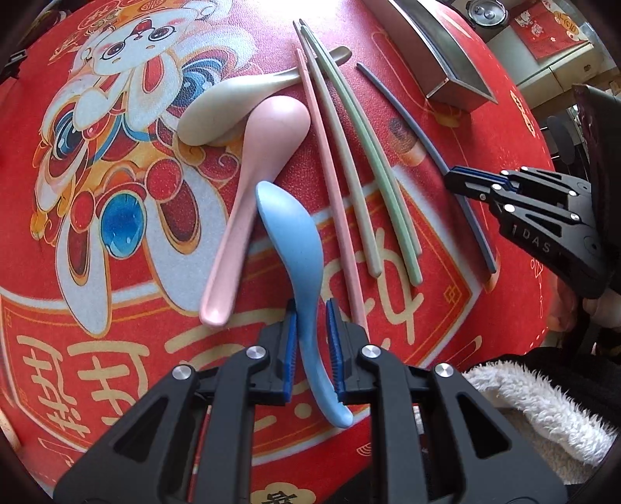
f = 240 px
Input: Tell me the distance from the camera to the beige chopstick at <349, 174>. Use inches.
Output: 5.5in
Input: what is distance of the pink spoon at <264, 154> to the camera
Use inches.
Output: 4.8in
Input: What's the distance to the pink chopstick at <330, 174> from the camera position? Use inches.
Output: 5.4in
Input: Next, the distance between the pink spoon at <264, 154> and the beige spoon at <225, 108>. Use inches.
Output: 1.6in
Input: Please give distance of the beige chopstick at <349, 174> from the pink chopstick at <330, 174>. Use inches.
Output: 0.5in
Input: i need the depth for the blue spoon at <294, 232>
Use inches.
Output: 4.0in
